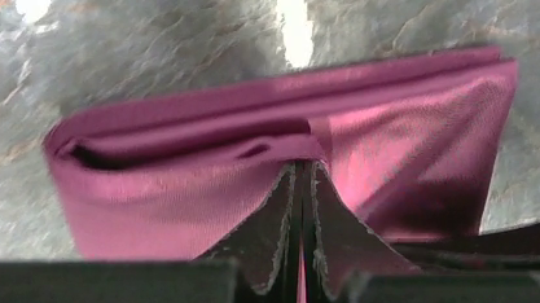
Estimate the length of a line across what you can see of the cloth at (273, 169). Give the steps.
Actual size ≈ 15.7 cm
Edge pixels: (61, 201), (499, 136)
Apparent size = √((499 - 61)² + (201 - 136)²) = 443 px
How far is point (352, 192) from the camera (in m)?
0.194
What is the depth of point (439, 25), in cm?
16.7
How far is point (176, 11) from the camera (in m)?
0.140
